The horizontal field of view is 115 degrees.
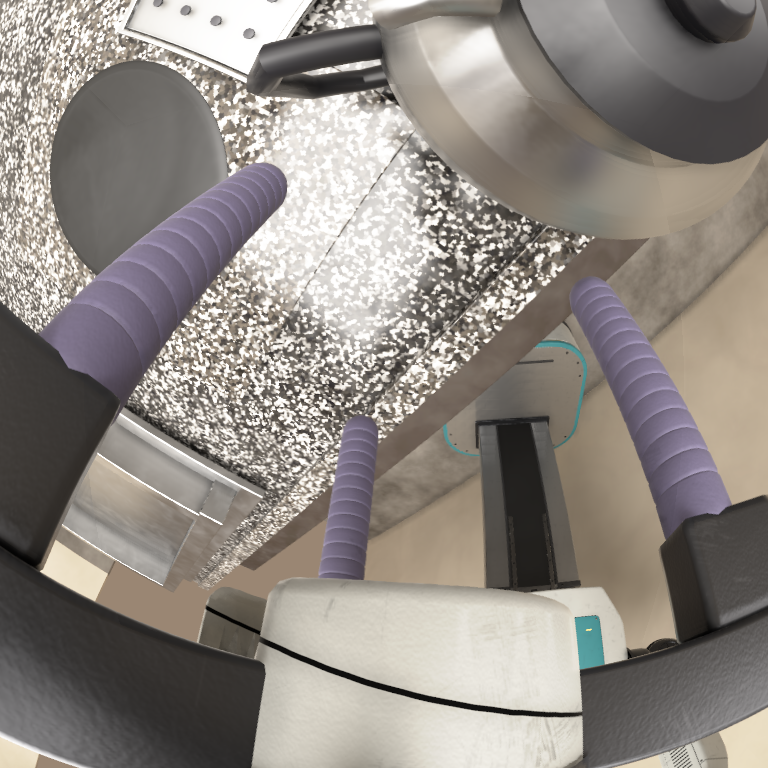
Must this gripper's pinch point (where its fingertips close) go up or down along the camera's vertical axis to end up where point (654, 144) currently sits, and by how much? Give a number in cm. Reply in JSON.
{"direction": "up", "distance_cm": 3.9}

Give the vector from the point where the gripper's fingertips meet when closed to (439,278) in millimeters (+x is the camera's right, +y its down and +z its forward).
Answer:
(41, -67, 194)

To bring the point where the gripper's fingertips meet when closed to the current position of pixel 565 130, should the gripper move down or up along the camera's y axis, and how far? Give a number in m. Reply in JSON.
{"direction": "up", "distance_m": 0.054}

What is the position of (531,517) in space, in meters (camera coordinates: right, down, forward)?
(0.411, 0.372, 0.967)

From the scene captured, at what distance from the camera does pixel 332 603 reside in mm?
37

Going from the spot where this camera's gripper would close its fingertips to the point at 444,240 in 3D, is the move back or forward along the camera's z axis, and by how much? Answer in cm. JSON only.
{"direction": "forward", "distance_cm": 17.1}

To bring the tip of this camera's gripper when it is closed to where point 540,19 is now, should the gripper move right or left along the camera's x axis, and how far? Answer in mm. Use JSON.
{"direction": "right", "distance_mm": 30}

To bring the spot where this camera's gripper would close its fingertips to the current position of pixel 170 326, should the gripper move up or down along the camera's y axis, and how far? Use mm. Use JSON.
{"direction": "down", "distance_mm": 18}

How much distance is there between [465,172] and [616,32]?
0.08 meters

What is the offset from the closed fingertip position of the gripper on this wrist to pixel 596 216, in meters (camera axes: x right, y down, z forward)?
(0.074, -0.038, -0.015)

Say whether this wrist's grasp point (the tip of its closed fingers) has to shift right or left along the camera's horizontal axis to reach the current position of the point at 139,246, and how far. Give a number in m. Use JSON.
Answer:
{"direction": "left", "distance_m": 0.050}

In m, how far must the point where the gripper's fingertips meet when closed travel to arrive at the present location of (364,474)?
0.07

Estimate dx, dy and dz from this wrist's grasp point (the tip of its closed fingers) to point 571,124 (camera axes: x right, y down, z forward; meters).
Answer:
(0.050, -0.054, -0.048)

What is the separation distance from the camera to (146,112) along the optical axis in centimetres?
24.0

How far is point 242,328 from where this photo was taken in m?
0.39

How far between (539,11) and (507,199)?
0.08 m

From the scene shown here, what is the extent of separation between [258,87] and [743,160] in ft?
0.66

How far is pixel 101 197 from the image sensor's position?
0.29m

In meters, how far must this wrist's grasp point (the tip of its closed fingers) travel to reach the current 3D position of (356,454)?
0.06

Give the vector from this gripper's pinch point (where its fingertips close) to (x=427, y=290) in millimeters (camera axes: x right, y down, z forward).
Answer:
(31, -58, 203)
